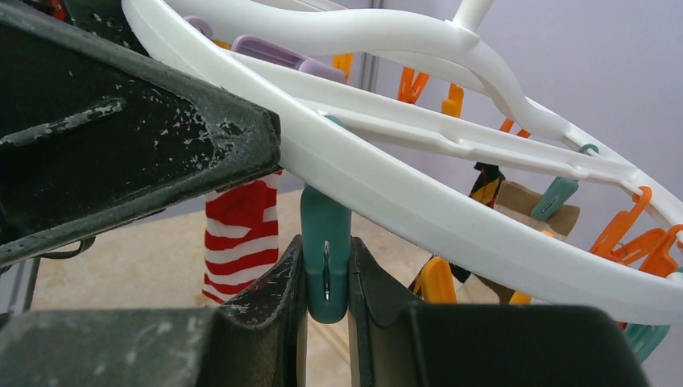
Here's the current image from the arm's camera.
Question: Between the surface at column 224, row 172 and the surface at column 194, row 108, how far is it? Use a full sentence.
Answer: Measured point to point, the surface at column 194, row 108 and the surface at column 224, row 172 are 0.6 inches apart.

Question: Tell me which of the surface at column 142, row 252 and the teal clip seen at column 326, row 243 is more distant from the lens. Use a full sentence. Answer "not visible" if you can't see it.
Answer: Looking at the surface at column 142, row 252 and the teal clip seen at column 326, row 243, the one further back is the surface at column 142, row 252.

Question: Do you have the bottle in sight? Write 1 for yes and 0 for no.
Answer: 0

